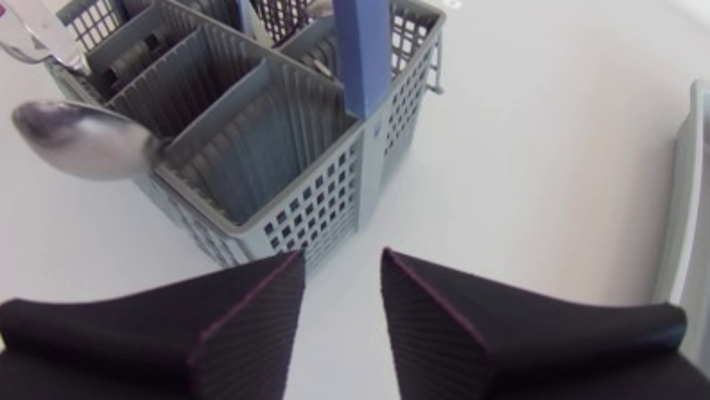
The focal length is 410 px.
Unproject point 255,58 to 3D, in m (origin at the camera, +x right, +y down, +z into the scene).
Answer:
(-0.049, -0.068, 0.186)

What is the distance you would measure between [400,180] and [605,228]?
159mm

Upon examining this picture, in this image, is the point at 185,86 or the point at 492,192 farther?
the point at 492,192

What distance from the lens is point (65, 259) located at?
246 mm

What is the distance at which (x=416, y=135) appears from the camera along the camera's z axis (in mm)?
299

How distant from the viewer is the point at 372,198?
232 millimetres

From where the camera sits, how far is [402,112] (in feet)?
0.683

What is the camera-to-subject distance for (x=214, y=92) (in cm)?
22.7

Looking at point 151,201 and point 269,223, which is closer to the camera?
point 269,223

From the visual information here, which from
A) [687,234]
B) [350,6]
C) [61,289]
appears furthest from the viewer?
[61,289]

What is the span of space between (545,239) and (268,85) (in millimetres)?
205

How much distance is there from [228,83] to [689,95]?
1.511 feet

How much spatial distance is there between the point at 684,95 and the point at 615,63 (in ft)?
0.314

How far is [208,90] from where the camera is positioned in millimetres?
223

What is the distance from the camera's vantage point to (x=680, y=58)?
35.9cm

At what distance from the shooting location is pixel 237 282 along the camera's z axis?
75mm

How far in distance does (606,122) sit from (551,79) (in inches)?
2.57

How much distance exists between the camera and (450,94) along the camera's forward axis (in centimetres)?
31.8

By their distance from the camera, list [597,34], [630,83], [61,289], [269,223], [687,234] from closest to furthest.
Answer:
1. [269,223]
2. [687,234]
3. [61,289]
4. [630,83]
5. [597,34]

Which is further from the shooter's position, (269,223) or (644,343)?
(269,223)

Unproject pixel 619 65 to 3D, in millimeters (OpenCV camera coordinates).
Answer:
(278, -131, 344)

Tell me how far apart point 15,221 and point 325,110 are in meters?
0.290

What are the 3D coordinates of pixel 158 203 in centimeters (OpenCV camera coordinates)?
(-12.8, 0.5, 24.6)
